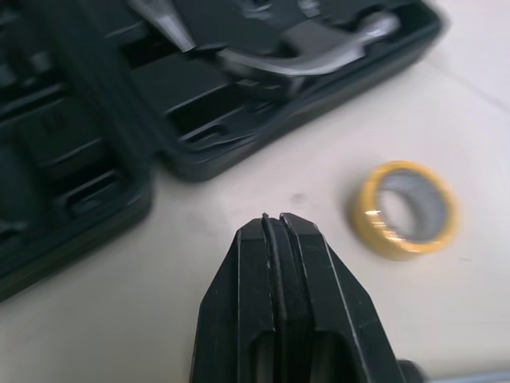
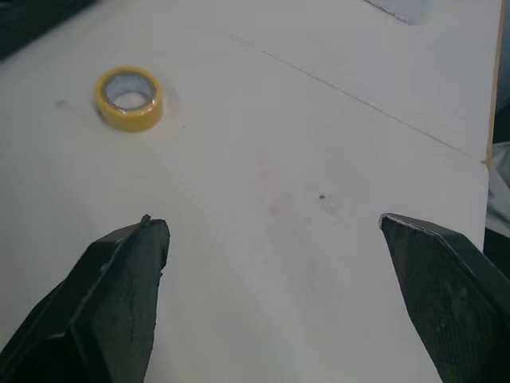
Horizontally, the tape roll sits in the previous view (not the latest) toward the right.
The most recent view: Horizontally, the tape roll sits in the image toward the left.
